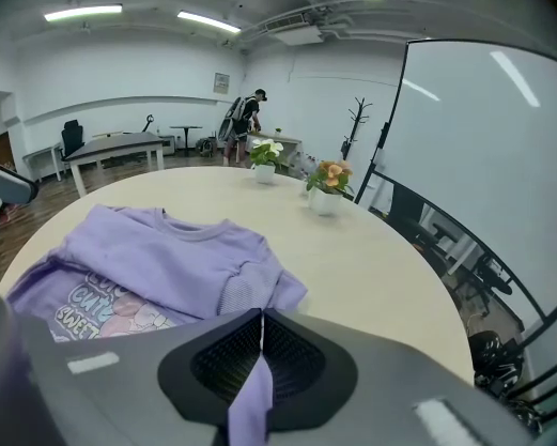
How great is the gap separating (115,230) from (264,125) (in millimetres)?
4403

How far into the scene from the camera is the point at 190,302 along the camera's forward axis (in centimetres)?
14.1

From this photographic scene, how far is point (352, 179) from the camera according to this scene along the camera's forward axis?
8.917 ft

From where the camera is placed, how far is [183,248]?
0.182m

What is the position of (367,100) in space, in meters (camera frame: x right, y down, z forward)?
(1.489, -2.026, 2.171)

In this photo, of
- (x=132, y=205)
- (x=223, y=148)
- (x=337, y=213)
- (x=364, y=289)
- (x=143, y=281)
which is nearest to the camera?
(x=143, y=281)

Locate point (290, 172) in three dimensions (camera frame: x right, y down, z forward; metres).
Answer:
(0.265, -1.108, 3.508)

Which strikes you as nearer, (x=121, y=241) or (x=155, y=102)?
(x=121, y=241)

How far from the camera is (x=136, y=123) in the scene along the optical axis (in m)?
2.642

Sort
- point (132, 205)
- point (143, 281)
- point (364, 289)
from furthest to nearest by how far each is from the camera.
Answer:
point (132, 205) → point (364, 289) → point (143, 281)

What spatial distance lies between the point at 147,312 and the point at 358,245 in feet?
1.339

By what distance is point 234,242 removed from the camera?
26.3 cm

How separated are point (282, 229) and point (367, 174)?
0.939 metres

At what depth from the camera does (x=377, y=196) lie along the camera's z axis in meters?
2.546

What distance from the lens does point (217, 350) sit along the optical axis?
0.206 ft

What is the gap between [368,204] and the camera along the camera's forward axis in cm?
253.5

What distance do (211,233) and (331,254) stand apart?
0.230 m

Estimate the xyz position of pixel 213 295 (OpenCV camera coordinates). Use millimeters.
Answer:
(-60, 68, 136)

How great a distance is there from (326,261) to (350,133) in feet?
9.869

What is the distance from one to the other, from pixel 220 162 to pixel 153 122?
6.734ft

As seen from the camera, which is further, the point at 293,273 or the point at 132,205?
the point at 132,205

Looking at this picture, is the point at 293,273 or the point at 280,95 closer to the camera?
the point at 293,273

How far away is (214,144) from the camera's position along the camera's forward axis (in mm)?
3971
